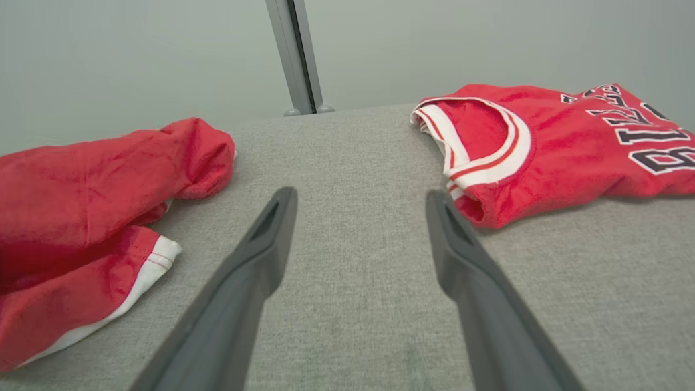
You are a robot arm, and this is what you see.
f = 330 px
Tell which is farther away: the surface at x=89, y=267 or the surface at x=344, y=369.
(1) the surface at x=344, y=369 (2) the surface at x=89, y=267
2
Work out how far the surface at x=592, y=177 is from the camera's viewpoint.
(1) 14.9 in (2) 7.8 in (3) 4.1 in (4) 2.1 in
2
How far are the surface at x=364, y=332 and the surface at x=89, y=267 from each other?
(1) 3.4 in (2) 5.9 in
2
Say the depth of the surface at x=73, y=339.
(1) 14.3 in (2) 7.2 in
2
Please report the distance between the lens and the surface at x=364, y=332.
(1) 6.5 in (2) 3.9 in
1
